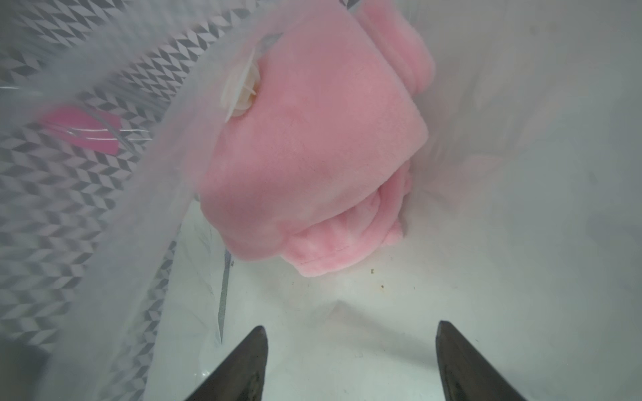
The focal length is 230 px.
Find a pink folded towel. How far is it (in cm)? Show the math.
Position in the image: (312, 139)
Endpoints: (245, 112), (412, 155)
Apparent span = √((412 − 245)² + (155 − 112)²) = 172 px
Physical span ≈ 12.4 cm
Depth = focal length × physical span ÷ apparent span = 230 × 12.4 ÷ 172 = 16.6 cm
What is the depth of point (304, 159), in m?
0.16
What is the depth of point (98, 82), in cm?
54.2
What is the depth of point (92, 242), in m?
0.54
